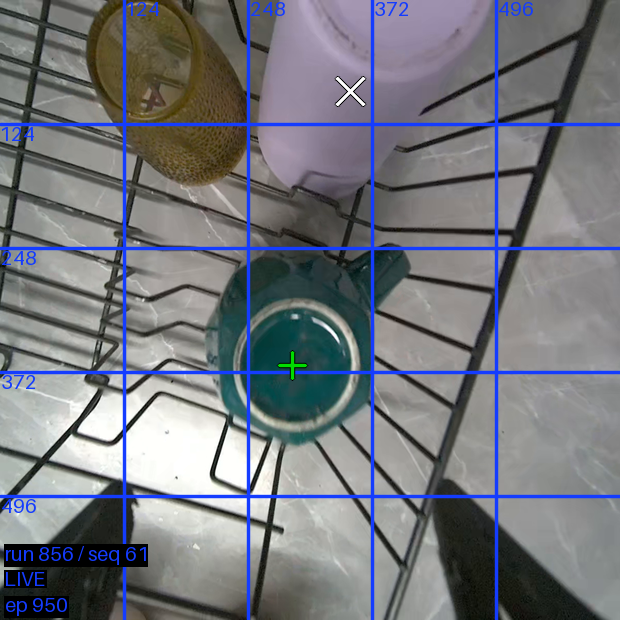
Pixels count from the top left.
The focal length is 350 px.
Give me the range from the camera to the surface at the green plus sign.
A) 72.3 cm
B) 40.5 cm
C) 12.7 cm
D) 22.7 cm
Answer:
C) 12.7 cm
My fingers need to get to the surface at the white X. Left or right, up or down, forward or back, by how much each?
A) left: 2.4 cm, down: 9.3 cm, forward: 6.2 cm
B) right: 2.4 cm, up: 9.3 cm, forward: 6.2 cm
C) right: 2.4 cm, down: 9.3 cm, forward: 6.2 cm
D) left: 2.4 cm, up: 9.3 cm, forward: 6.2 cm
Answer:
B) right: 2.4 cm, up: 9.3 cm, forward: 6.2 cm
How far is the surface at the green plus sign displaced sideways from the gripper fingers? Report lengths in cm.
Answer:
Right: 0.6 cm.
